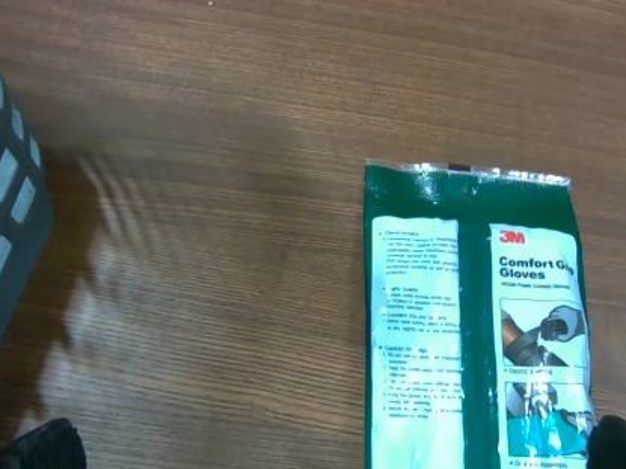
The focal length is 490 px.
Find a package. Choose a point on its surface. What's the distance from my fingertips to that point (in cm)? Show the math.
Where the fingertips would meet: at (334, 446), depth: about 9.5 cm
Package: at (480, 419), depth: about 25.8 cm
Ahead = object depth - fingertip depth = 25.8 - 9.5 = 16.3 cm
Right of the fingertips: about 7.5 cm
Down from the fingertips: about 4.4 cm
Total distance = sqrt(ahead^2 + right^2 + down^2) = sqrt(16.3^2 + 7.5^2 + 4.4^2) = 18.5 cm
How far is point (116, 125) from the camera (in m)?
0.308
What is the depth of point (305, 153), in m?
0.316
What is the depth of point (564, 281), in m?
0.286
